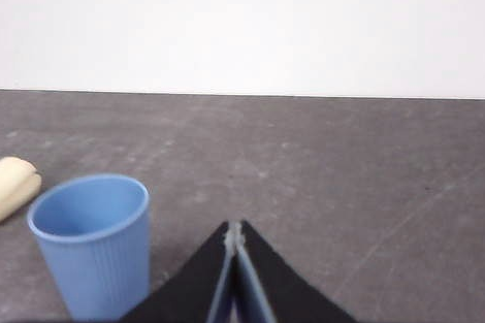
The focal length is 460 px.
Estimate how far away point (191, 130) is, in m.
0.693
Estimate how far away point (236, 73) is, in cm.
79.8
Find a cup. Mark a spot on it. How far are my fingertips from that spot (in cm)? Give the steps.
Where the fingertips would meet: at (234, 232), depth ≈ 13.4 cm
Cup: at (88, 222), depth ≈ 36.1 cm
Ahead = object depth - fingertip depth = 36.1 - 13.4 = 22.7 cm
Right of the fingertips ≈ -11.4 cm
Down from the fingertips ≈ 3.6 cm
Total distance = √(ahead² + right² + down²) = √(22.7² + (-11.4)² + 3.6²) = 25.7 cm
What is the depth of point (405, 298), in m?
0.373
